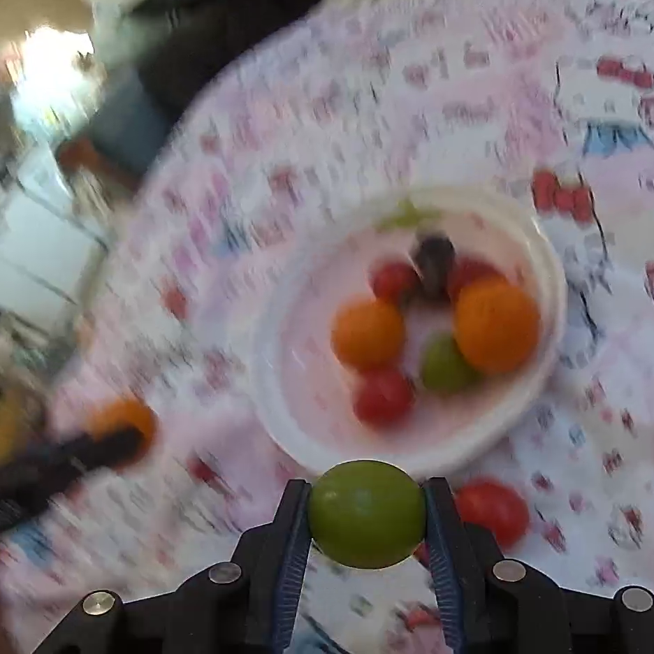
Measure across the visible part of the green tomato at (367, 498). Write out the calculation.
Real span ≈ 3.0 cm
Edges: (367, 460), (367, 569)
Apparent span = 569 - 460 = 109 px
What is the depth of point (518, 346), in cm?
18.8
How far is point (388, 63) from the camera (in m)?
0.402
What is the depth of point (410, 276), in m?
0.255
